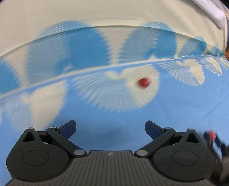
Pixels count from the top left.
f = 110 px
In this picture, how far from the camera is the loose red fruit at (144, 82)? Around 29.6cm.
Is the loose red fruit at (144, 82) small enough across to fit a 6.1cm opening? Yes.
